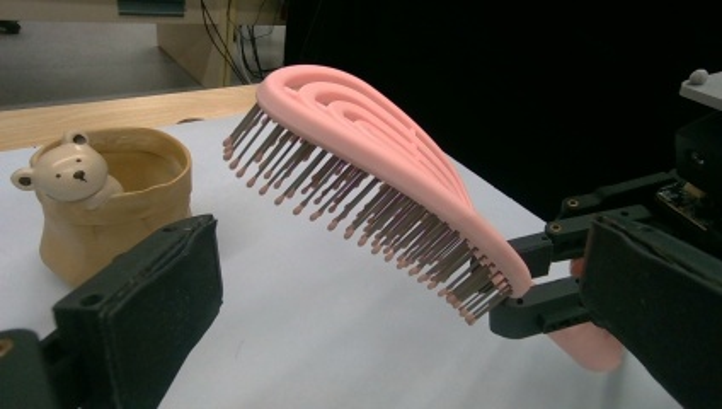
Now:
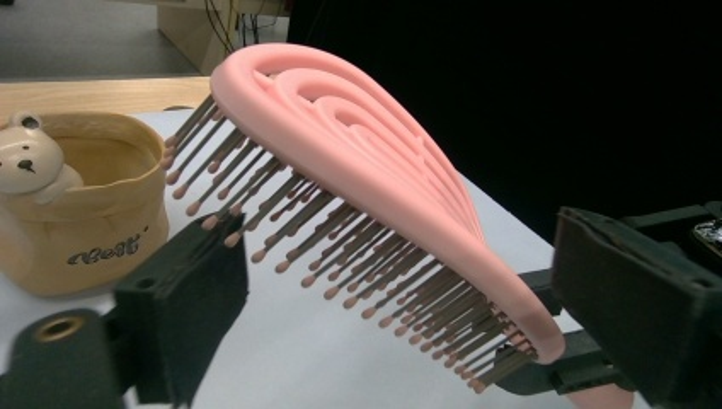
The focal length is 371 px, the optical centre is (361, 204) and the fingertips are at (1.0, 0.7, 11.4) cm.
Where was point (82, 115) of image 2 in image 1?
[114, 130]
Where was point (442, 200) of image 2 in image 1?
[435, 177]
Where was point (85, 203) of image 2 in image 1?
[126, 207]
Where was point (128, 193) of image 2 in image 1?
[161, 196]
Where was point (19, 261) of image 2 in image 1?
[71, 263]
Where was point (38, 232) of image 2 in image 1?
[88, 235]
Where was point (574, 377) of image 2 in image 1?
[555, 317]
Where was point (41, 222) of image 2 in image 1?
[90, 226]
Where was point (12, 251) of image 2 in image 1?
[65, 254]
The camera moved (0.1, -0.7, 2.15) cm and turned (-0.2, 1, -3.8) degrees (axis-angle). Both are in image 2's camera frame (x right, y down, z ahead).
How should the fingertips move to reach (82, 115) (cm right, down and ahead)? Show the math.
Match in image 1: (114, 130)
Lens distortion: small
Corrected for the turn = (114, 130) rotated by (0.2, -1, 3.8) degrees = (110, 111)
Parallax in x = 110 − 82 = 28 px
Pixels from centre = 110 − 361 = -251 px
Depth = (focal length × move right − pixels from centre × move ahead) ÷ parallax = (371 × 0.1 − (-251) × 2.15) ÷ 28 = (37.1 − (-539.65)) ÷ 28 = 576.75 ÷ 28 = 20.6 cm
Right of the camera ≈ -15.7 cm
Down from the camera ≈ -5.1 cm
Offset = (right, down, depth) − fingertips = (-15.7, -5.1, 20.6) − (1.0, 0.7, 11.4) = (-16.7, -5.8, 9.2) cm
Between the fingers? no
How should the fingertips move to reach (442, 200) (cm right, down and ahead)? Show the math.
Match in image 1: (435, 177)
Lens distortion: small
Corrected for the turn = (435, 177) rotated by (0.2, -1, 3.8) degrees = (430, 181)
Parallax in y = 181 − 200 = -19 px
Pixels from centre = 181 − 204 = -23 px
Depth = (focal length × move down − pixels from centre × move ahead) ÷ parallax = (371 × (-0.7) − (-23) × 2.15) ÷ (-19) = (-259.7 − (-49.45)) ÷ (-19) = -210.25 ÷ (-19) = 11.1 cm
Right of the camera = (x − centre x) × depth ÷ focal length = (442 − 361) × 11.1 ÷ 371 = 2.4 cm
Down from the camera = (y − centre y) × depth ÷ focal length = (200 − 204) × 11.1 ÷ 371 = -0.1 cm
Offset = (right, down, depth) − fingertips = (2.4, -0.1, 11.1) − (1.0, 0.7, 11.4) = (1.4, -0.8, -0.3) cm
Between the fingers? yes
